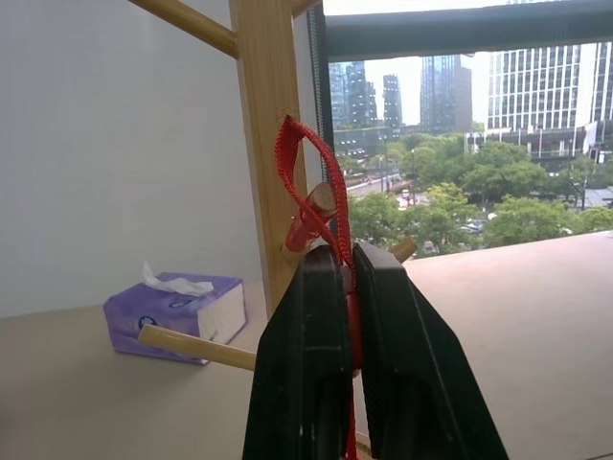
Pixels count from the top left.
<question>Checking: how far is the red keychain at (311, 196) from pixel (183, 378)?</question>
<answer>31.8 cm</answer>
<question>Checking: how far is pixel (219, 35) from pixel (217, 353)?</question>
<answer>12.6 cm</answer>
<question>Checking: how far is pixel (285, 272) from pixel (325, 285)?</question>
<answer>8.2 cm</answer>
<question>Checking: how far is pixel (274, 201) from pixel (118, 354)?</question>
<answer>36.6 cm</answer>
